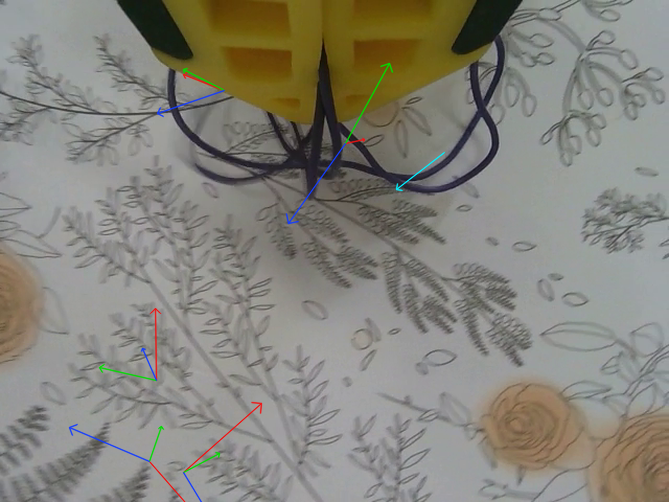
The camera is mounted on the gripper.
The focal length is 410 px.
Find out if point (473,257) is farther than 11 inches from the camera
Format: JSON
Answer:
{"answer": false}
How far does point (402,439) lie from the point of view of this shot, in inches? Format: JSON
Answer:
{"answer_in": 4.9}
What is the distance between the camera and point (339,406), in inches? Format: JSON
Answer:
{"answer_in": 4.9}
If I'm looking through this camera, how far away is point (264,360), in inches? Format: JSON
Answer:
{"answer_in": 4.9}
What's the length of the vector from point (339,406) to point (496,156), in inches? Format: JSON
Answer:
{"answer_in": 3.4}
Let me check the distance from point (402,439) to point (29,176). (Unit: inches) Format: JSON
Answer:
{"answer_in": 5.6}
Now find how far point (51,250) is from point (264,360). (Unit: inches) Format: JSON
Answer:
{"answer_in": 3.0}
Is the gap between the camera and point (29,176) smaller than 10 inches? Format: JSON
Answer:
{"answer": true}
